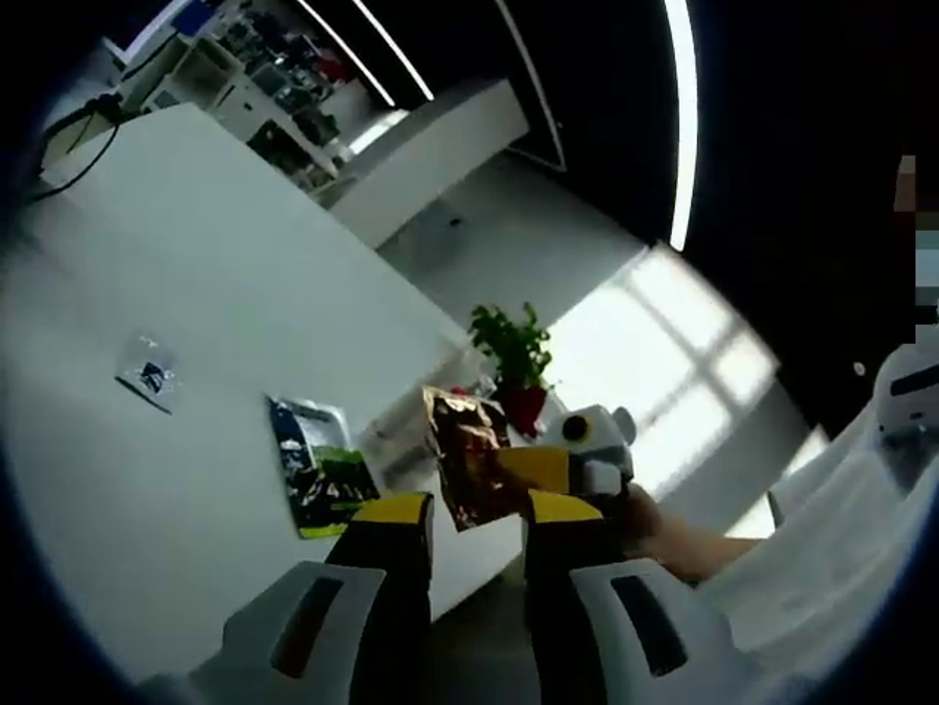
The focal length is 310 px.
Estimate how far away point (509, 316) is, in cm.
290.9
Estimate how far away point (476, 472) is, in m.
0.130
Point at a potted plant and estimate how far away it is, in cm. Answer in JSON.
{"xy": [514, 344], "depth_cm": 113.0}
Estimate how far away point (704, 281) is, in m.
2.324
